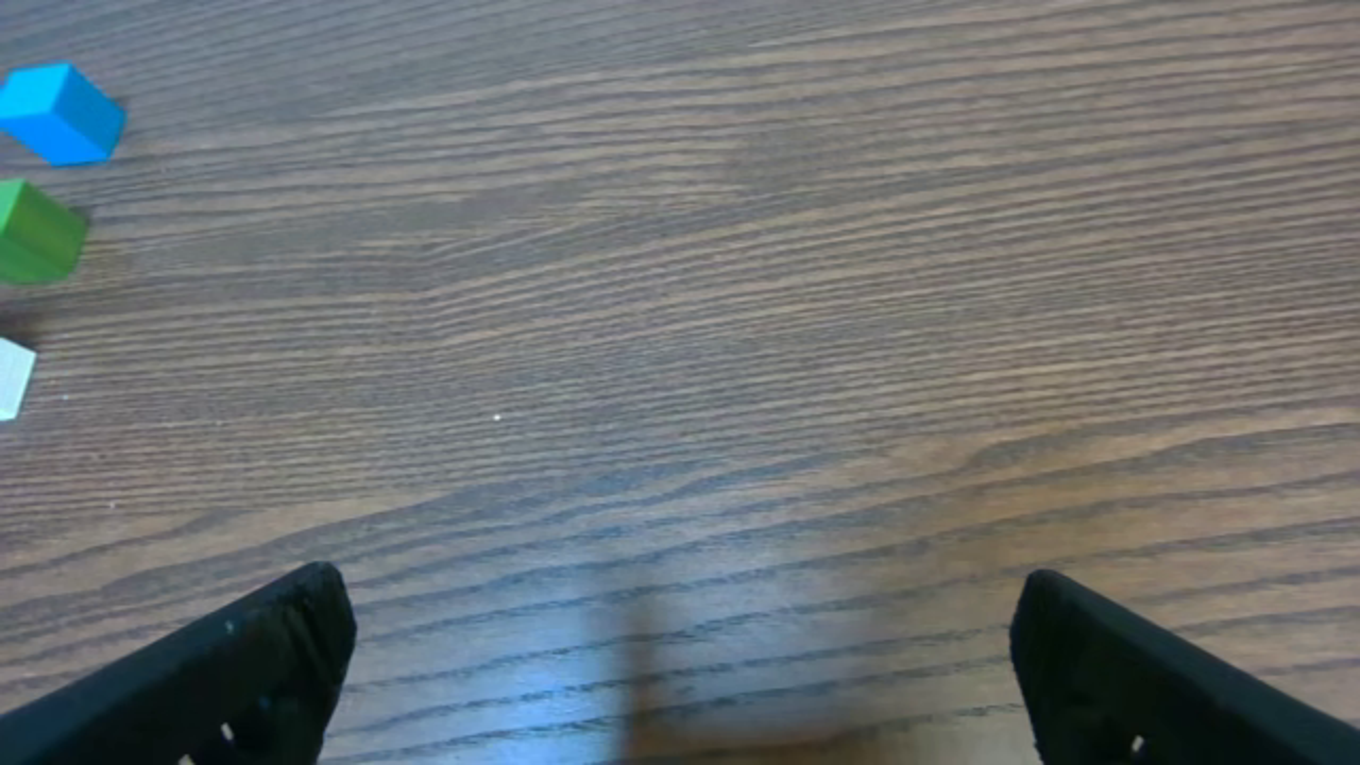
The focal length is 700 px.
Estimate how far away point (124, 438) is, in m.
0.229
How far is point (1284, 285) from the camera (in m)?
0.198
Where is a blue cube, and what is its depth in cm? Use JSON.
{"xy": [58, 115], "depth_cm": 27.2}
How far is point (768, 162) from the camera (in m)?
0.240
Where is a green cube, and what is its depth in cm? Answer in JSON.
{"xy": [39, 226], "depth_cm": 25.3}
